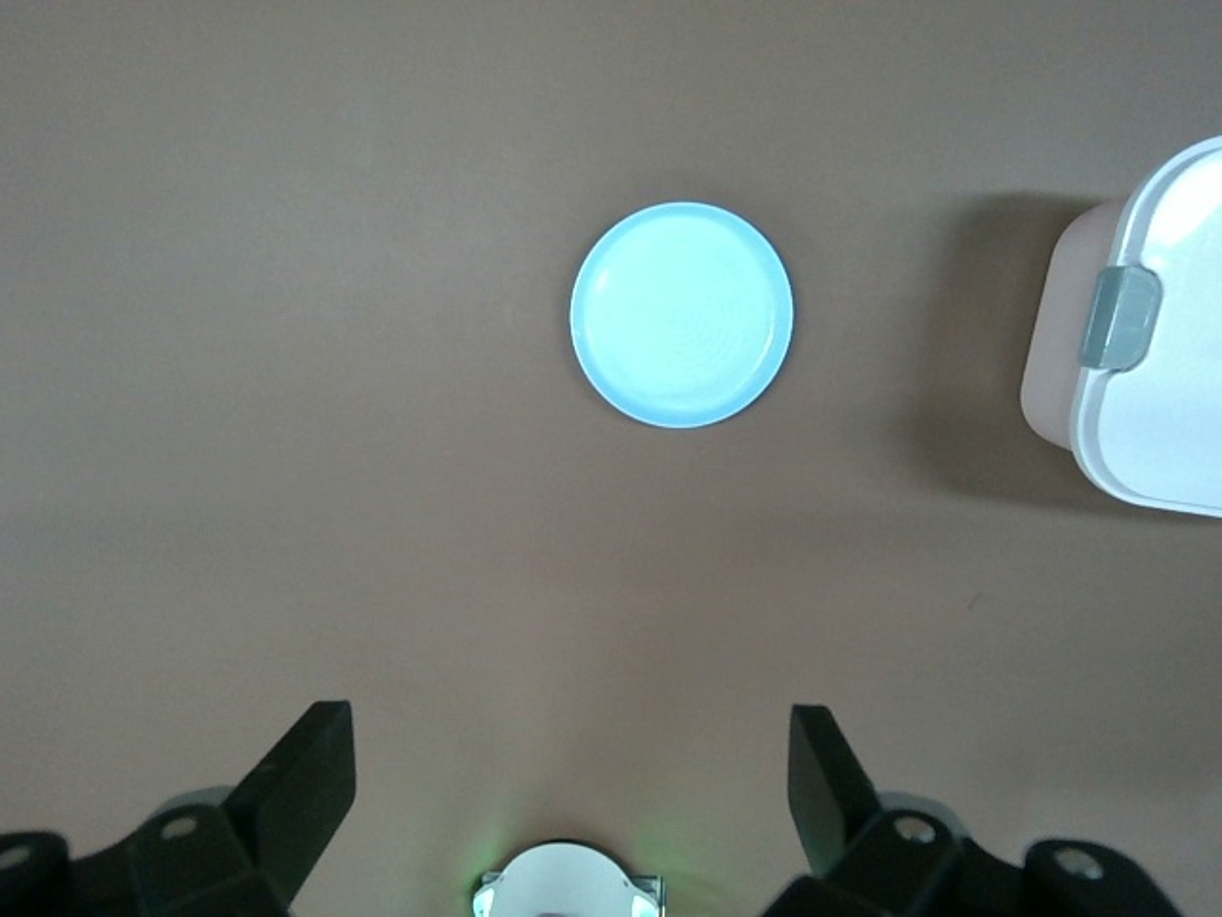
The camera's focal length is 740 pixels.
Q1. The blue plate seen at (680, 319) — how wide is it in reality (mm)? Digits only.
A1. 184

